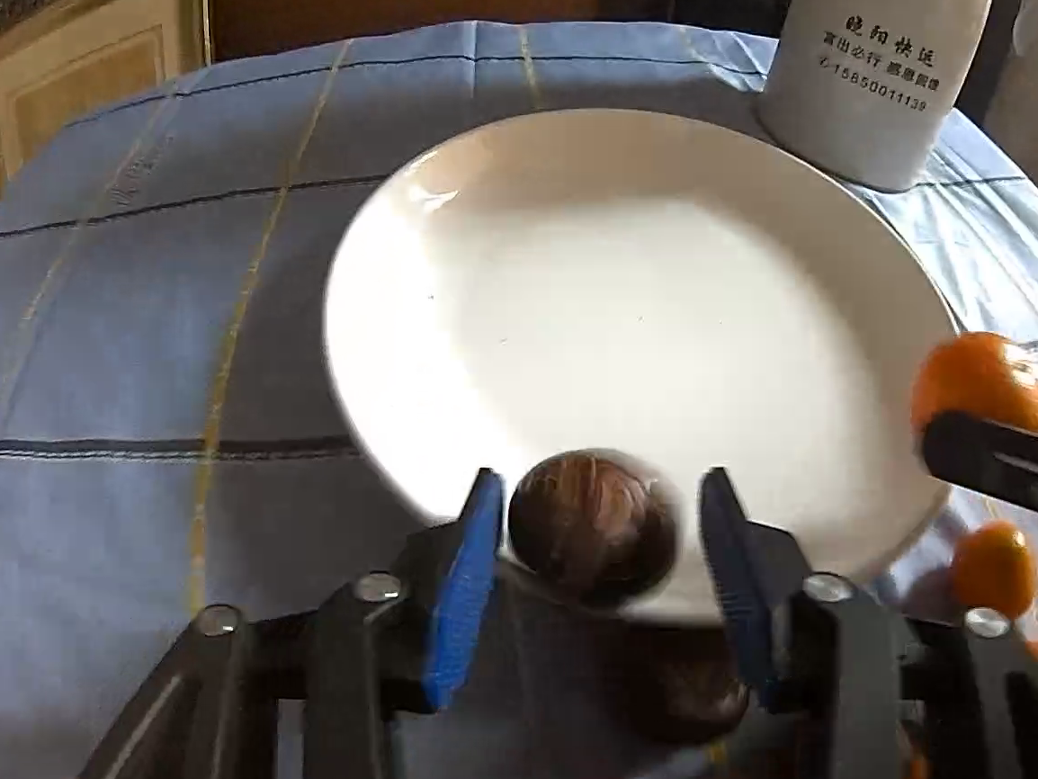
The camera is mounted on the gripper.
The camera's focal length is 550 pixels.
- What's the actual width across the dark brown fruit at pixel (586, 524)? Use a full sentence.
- The dark brown fruit at pixel (586, 524) has a width of 1.5 inches.
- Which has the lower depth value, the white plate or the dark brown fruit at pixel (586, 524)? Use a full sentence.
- In the depth comparison of the white plate and the dark brown fruit at pixel (586, 524), the closer one is the dark brown fruit.
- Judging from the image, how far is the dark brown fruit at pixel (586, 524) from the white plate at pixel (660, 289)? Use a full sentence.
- In the real scene, the dark brown fruit at pixel (586, 524) and the white plate at pixel (660, 289) are separated by 5.8 inches, point to point.
